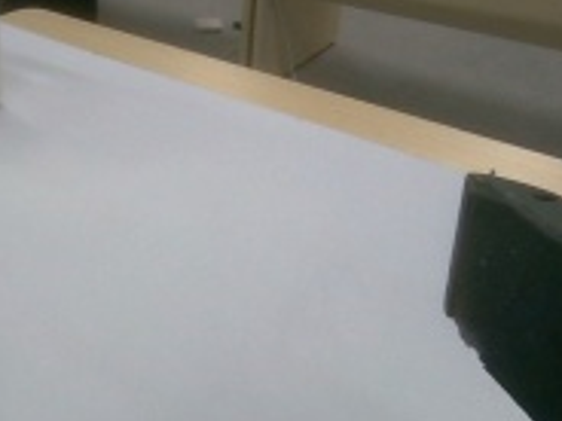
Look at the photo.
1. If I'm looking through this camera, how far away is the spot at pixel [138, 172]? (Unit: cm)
40.1 cm
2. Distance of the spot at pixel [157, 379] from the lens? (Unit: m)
0.276 m
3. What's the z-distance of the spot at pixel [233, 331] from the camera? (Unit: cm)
30.4 cm
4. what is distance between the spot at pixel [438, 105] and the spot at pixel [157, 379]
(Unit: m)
1.949 m
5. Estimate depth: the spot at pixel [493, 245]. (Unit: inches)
3.8 in
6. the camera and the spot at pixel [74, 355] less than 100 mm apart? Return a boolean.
false
